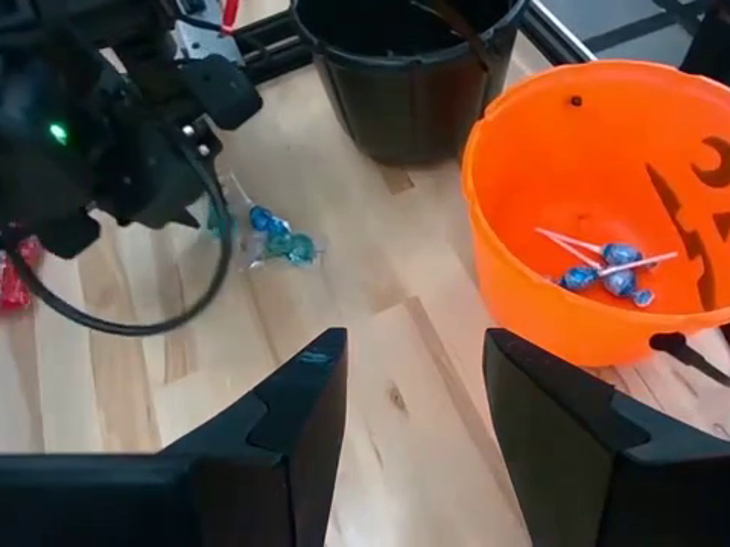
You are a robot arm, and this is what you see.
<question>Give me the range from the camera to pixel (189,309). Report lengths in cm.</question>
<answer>~41.5 centimetres</answer>
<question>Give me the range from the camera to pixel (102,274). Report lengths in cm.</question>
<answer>~44.6 centimetres</answer>
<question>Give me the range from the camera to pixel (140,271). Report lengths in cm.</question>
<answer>~44.1 centimetres</answer>
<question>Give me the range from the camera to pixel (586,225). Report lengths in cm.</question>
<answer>~38.7 centimetres</answer>
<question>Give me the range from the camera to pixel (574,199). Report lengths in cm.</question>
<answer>~38.7 centimetres</answer>
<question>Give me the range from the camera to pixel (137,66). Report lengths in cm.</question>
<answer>~32.3 centimetres</answer>
